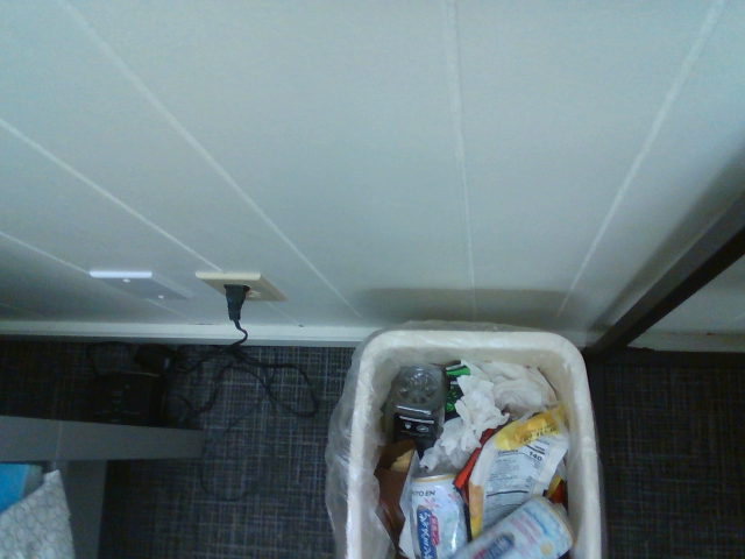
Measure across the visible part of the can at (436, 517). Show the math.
True size ~ 6.2 cm
Endpoints: (412, 519), (464, 515)
Apparent size = sqrt((464 - 412)**2 + (519 - 515)**2) = 52 px
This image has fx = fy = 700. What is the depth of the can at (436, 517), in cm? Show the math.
Distance = focal length * true size / apparent size = 700 * 6.2 / 52 = 83.5 cm
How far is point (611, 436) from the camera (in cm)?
120.7
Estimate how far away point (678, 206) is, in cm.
59.3
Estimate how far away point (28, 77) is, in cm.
46.3
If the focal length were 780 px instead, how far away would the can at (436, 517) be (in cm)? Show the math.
Distance = focal length * true size / apparent size = 780 * 6.2 / 52 = 93.0 cm
